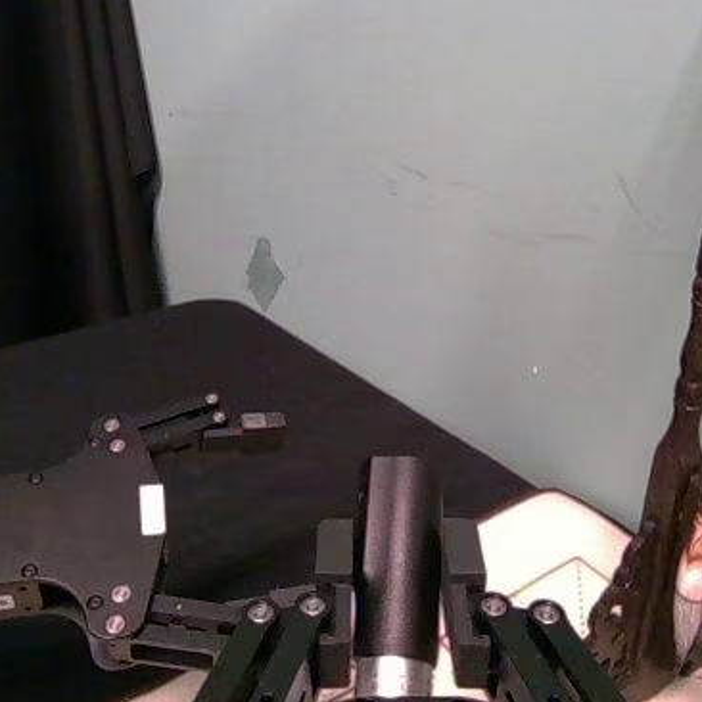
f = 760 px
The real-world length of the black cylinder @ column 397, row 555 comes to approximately 41 mm.
